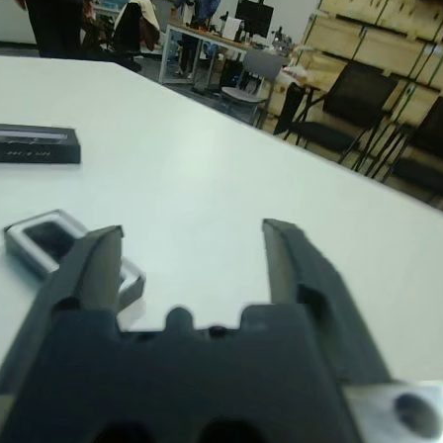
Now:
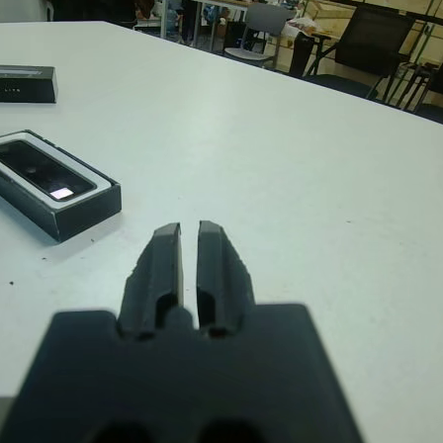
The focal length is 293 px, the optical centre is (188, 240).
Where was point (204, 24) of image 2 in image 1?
[203, 57]
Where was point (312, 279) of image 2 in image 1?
hidden
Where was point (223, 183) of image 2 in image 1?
[230, 268]
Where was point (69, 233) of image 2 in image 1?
hidden
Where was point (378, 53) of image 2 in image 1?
[362, 108]
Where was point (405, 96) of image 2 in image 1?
[386, 149]
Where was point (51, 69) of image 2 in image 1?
[74, 131]
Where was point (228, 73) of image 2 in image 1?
[231, 136]
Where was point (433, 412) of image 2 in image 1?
out of view
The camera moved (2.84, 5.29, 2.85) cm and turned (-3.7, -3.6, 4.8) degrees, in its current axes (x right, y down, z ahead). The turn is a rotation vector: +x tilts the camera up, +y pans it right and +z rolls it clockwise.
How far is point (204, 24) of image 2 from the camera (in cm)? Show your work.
Match in image 1: (203, 57)
Lens distortion: small
Without the rotation = (203, 57) rotated by (3.7, 3.6, -4.8) degrees = (206, 27)
Parallax in y = 27 - 24 = 3 px, too small to triangulate
Depth: about 357.1 cm
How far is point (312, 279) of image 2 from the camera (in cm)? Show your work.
Match in image 1: hidden, so can't triangulate
Depth: about 18.0 cm
